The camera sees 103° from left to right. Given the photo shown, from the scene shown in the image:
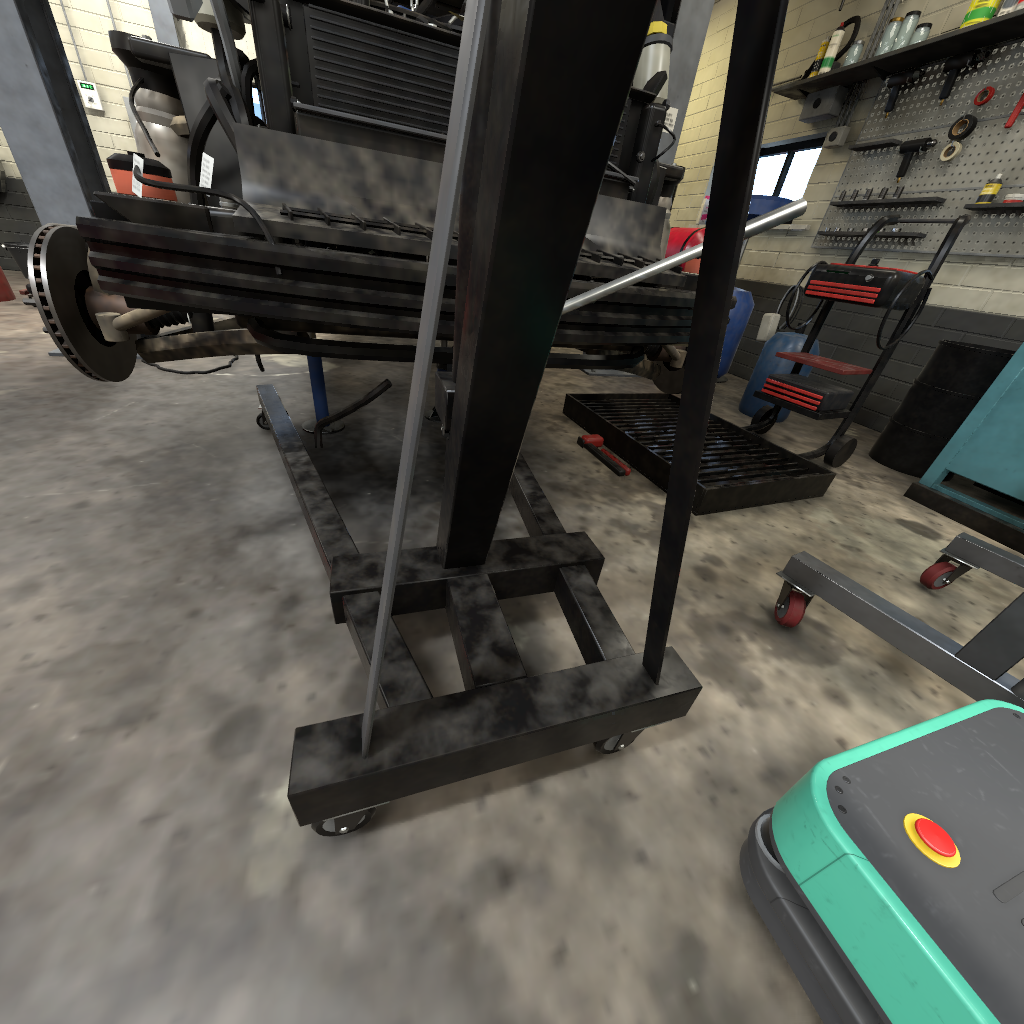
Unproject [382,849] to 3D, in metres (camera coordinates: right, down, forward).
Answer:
(-0.183, 0.478, 0.577)

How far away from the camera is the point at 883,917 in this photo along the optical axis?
39.2 centimetres

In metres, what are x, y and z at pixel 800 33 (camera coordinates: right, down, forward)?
(2.088, -3.462, 2.949)

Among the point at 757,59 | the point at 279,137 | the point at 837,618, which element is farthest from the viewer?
the point at 837,618

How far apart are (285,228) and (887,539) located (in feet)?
6.634

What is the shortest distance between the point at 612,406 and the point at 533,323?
6.153 feet

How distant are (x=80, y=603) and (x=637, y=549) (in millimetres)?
1359

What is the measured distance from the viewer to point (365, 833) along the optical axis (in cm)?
59.0

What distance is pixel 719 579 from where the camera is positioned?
1180 millimetres

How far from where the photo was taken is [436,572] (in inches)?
30.20

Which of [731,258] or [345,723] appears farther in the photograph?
[345,723]

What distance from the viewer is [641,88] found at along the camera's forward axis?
100.0cm

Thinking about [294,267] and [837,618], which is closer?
[294,267]

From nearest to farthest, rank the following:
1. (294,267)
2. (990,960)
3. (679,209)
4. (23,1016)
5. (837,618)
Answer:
1. (990,960)
2. (23,1016)
3. (294,267)
4. (837,618)
5. (679,209)

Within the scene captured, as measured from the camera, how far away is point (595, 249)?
989mm

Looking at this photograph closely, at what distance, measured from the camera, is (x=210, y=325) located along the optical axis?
113.6 centimetres

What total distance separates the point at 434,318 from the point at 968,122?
363.2cm

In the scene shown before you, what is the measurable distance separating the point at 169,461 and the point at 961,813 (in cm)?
195.8

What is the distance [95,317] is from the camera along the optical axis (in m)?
1.033

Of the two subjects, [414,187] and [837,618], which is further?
[837,618]

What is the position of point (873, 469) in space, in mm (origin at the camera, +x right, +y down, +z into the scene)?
(1850, -218, 2086)

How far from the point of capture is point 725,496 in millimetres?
1474

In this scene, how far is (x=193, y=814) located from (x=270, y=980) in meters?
0.239
